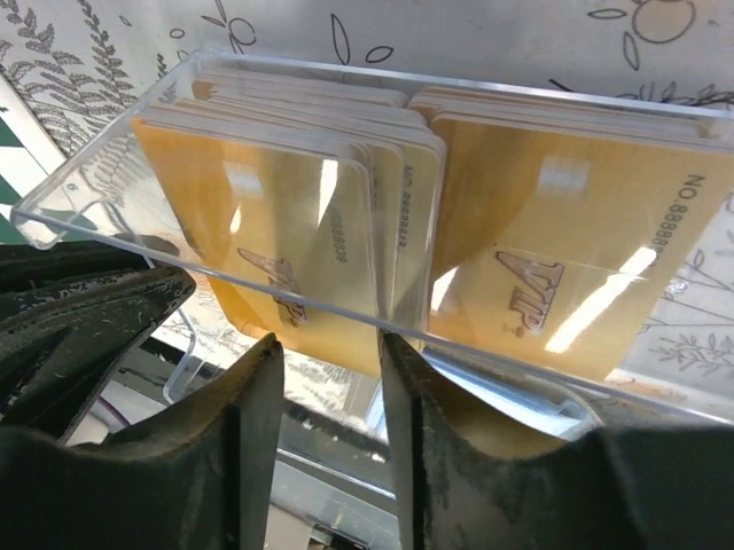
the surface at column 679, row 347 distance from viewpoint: 14.4cm
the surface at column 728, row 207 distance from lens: 10.6cm
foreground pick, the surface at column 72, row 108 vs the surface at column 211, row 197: The surface at column 211, row 197
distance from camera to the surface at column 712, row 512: 3.2cm
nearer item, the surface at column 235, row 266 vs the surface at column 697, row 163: The surface at column 697, row 163
